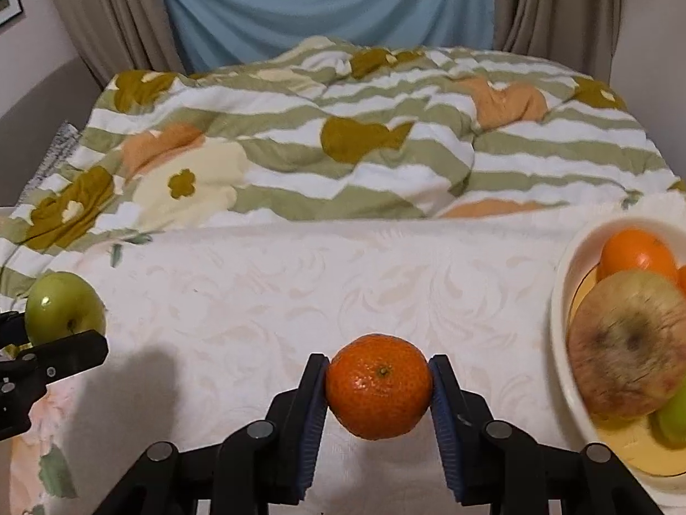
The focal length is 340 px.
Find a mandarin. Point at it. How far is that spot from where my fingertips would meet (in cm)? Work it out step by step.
Where the fingertips would meet: at (378, 373), depth ~ 12.9 cm
Mandarin: at (378, 386), depth ~ 9.9 cm
Forward = object depth - fingertip depth = 9.9 - 12.9 = -3.0 cm
Right of the fingertips ~ 0.0 cm
Down from the fingertips ~ -0.4 cm
Straight-line distance = sqrt(forward**2 + right**2 + down**2) = sqrt((-3.0)**2 + 0.0**2 + (-0.4)**2) = 3.0 cm
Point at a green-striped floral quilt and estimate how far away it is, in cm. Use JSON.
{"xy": [376, 145], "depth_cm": 57.1}
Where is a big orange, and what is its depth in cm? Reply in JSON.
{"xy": [636, 253], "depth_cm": 15.7}
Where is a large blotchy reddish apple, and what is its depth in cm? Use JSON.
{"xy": [633, 342], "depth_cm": 11.7}
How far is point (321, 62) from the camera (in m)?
0.85
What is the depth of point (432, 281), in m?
0.22
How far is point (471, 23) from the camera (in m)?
1.03
